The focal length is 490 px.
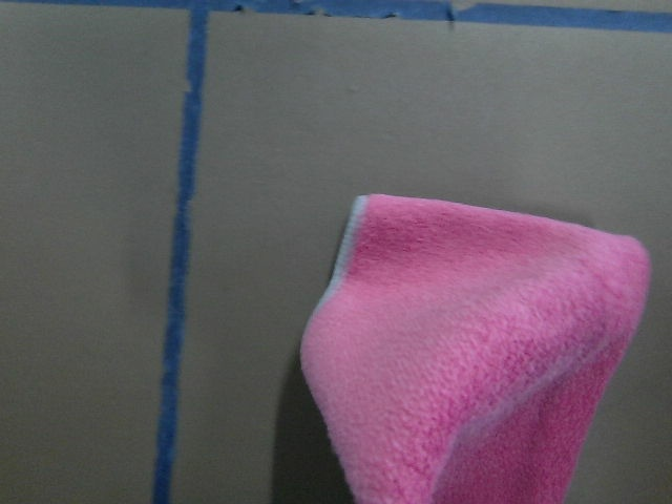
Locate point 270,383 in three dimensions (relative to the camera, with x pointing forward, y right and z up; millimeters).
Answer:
(239, -33, -66)

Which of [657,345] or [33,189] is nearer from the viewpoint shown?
[657,345]

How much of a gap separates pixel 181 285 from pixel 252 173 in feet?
0.218

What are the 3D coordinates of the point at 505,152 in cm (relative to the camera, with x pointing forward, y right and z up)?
(23.6, 8.2, 4.7)

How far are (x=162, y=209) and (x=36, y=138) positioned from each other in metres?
0.077

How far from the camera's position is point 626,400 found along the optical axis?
22.9 cm

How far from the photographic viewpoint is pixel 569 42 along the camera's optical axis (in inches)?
9.26

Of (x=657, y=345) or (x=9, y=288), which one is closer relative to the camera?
(x=657, y=345)

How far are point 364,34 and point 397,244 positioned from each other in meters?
0.106

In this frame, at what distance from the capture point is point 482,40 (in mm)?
238

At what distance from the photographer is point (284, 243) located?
0.241m

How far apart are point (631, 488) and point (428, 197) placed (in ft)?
0.550

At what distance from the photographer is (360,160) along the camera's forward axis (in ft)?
0.786

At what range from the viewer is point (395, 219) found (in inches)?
9.21

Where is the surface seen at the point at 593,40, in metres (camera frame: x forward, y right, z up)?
(0.235, 0.124, 0.102)

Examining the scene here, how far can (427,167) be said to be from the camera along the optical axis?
238 mm

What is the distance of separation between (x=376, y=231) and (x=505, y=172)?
6.9 cm

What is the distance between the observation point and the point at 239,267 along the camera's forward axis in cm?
24.2

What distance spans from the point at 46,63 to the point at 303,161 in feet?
0.474

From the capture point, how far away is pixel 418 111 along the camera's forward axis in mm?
239
